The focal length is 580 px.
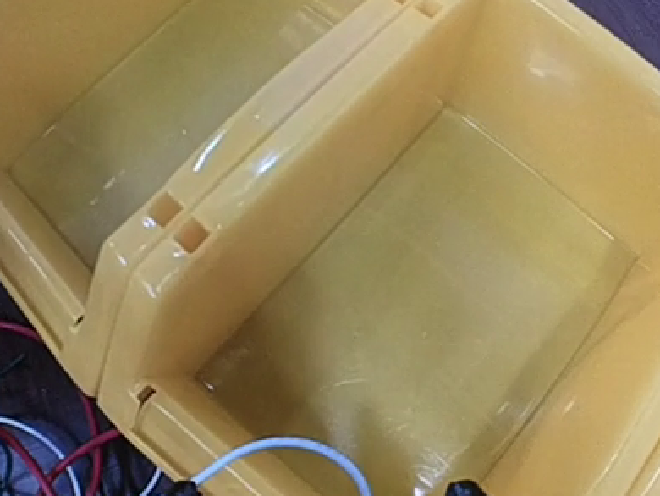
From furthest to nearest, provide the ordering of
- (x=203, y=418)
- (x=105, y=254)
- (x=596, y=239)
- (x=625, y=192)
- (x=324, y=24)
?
(x=324, y=24), (x=596, y=239), (x=625, y=192), (x=203, y=418), (x=105, y=254)

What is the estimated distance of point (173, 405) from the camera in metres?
0.150

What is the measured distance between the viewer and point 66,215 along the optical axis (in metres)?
0.211

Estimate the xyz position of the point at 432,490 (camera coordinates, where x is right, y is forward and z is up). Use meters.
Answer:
(0.035, 0.183, -0.083)

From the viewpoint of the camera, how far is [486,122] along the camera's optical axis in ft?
0.701

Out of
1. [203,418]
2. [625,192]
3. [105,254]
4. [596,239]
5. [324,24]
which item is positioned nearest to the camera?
[105,254]

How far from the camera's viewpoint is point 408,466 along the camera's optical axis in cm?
18.5

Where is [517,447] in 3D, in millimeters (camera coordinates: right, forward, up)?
(62, 177, -67)

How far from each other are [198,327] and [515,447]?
110mm

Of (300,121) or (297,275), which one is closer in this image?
(300,121)

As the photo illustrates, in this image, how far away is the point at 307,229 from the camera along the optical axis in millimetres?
179

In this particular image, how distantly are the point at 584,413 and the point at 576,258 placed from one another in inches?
3.00

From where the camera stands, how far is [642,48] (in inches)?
9.41

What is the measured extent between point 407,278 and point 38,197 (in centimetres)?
15.0

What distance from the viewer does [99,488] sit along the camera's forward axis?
183 mm

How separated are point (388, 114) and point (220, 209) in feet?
0.204

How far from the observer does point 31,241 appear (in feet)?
0.540

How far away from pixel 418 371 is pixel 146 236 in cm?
10.8

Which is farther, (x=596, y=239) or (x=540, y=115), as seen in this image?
(x=596, y=239)

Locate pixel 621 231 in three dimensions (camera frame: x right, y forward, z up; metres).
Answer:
(0.112, 0.201, 0.005)

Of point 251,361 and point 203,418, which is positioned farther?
point 251,361

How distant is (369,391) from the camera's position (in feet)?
0.633

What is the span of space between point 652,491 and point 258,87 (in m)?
0.198
